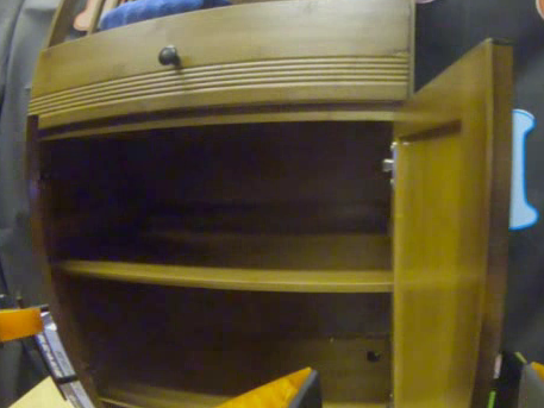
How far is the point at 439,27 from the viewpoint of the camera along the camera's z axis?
78.6 cm

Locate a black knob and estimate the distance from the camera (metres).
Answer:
(168, 57), 0.429 metres

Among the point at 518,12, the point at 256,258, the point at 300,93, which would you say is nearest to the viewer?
the point at 300,93

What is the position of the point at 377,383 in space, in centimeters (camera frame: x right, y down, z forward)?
(17.0, 37.7, 61.6)

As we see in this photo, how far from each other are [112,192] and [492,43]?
73.1 centimetres

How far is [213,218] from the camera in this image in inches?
31.94

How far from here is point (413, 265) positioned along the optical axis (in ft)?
0.990

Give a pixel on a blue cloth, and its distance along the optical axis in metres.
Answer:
(163, 6), 0.470 metres

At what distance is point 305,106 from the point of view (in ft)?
1.348

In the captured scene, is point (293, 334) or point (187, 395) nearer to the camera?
point (187, 395)

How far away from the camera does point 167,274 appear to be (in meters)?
0.506

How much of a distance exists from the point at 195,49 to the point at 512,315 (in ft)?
3.085

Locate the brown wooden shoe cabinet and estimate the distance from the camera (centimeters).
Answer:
(223, 66), 42.7 centimeters

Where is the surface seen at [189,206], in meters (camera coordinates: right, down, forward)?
(-0.183, 0.005, 0.830)

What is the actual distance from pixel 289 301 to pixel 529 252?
581 mm

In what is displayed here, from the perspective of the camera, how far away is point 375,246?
58.8 centimetres

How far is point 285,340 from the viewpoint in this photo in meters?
0.801

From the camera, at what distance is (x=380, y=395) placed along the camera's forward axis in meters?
0.584

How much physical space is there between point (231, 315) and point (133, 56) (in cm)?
64.8

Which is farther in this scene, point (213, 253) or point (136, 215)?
point (136, 215)
